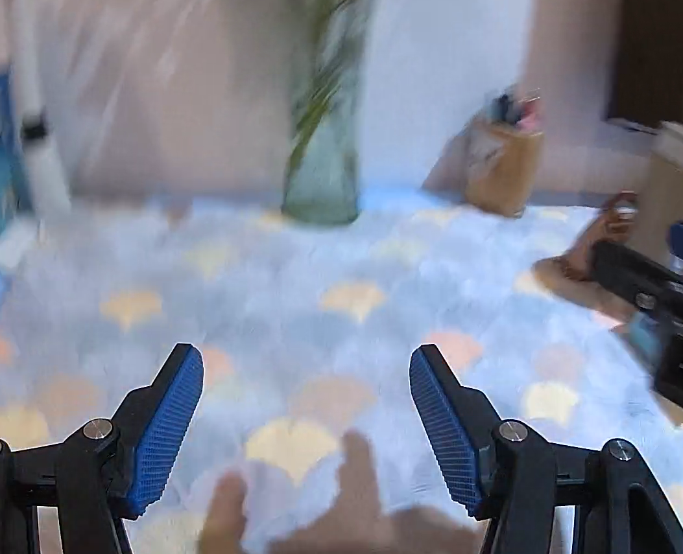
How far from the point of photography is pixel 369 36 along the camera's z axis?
0.397m

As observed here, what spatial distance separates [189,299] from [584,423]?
338 mm

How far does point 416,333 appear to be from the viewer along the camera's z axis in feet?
1.043

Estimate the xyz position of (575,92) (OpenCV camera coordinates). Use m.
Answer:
(0.364, -0.268, 0.483)

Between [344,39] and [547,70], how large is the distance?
1.051 ft

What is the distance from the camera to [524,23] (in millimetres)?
409

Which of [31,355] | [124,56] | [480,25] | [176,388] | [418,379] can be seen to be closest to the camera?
[176,388]

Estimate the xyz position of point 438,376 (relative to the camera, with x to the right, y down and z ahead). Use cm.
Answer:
(2.5, 2.6, 10.0)

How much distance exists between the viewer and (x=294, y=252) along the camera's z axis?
0.389 meters

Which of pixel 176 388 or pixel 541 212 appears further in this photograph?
pixel 541 212

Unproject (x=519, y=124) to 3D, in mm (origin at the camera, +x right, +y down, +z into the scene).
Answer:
(221, -179, 425)

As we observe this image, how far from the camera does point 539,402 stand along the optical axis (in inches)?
10.53

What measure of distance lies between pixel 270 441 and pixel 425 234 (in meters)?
0.283

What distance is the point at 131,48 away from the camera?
34.9cm

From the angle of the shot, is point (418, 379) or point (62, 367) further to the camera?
point (62, 367)

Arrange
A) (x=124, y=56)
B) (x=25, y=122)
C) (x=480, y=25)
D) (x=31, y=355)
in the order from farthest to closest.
(x=480, y=25) → (x=124, y=56) → (x=25, y=122) → (x=31, y=355)

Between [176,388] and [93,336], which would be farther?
[93,336]

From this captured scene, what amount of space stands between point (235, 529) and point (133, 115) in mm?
438

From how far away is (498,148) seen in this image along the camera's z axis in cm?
43.9

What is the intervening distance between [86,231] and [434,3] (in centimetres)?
47.3

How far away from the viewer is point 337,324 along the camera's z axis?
320 mm

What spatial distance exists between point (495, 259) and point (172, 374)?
377 mm

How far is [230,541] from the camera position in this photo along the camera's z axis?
0.178m
